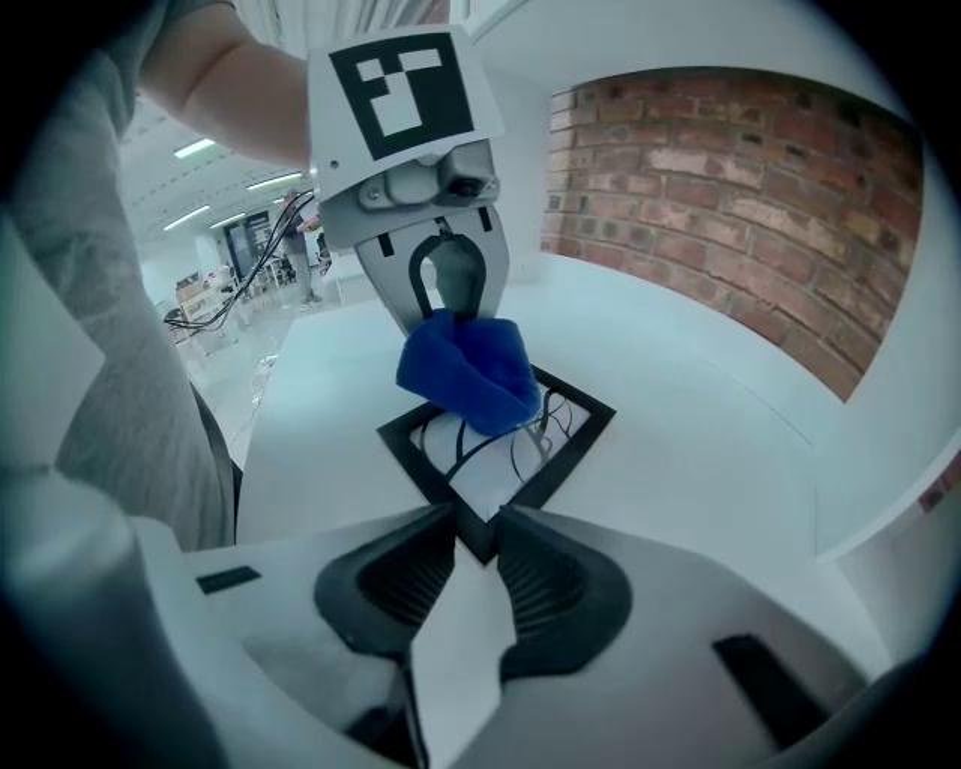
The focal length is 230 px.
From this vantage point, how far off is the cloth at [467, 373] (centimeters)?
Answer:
~11.7 cm.
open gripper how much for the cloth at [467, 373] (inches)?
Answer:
~3.3 in.
